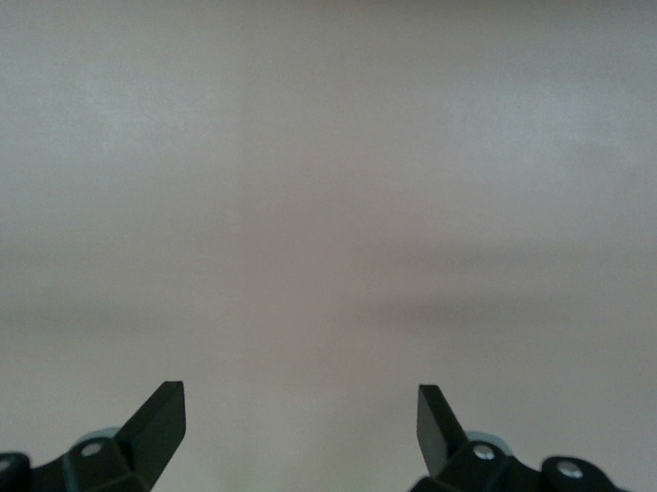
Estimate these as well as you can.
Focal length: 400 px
How far off is the spot at (620,463) from the spot at (326,331)? (in centimeters) Answer: 56.4 centimeters
Any idea how far the spot at (436,402) is from the spot at (467,422)? (in centimeters) Answer: 59.5 centimeters
In this picture, how far from the camera is the spot at (620,463)? (in centimeters) Answer: 67.6 centimeters
How do the spot at (436,402) and the spot at (561,188) compare, which is closer to the camera? Answer: the spot at (436,402)
Please determine how far apart the spot at (435,32) and the spot at (561,188) are. (in centimeters) Answer: 28.6 centimeters
The spot at (467,422) is less than 100 centimeters from camera, true? Answer yes or no. Answer: yes
Range to the spot at (435,32)? (in centimeters) Answer: 52.8 centimeters
How far back from the lens is the spot at (326,331)? (in centimeters) Answer: 59.9 centimeters
